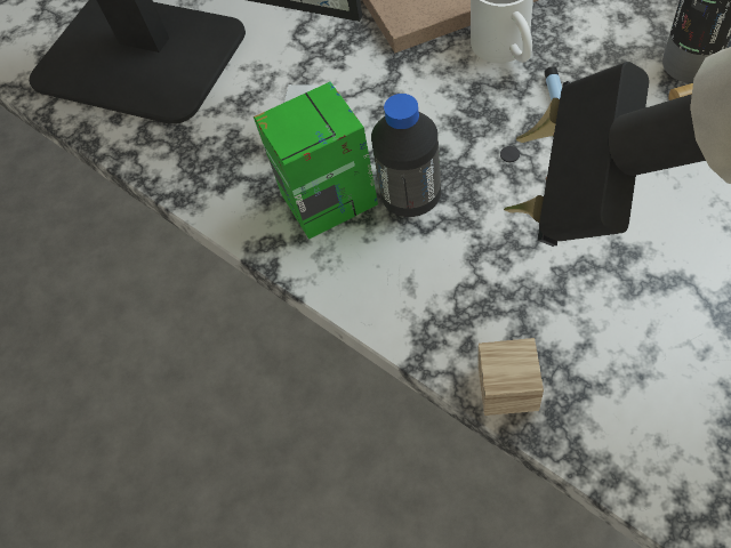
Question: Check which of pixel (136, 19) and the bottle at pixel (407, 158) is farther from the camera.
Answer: Pixel (136, 19).

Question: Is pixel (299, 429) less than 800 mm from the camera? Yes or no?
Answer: No.

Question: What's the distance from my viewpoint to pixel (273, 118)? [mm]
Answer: 673 mm.

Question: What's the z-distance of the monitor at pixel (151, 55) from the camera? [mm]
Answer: 893 mm.

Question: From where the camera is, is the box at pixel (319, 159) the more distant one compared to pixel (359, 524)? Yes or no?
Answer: No.

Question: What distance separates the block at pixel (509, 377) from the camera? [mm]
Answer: 596 mm.

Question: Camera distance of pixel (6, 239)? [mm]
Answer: 1912 mm.

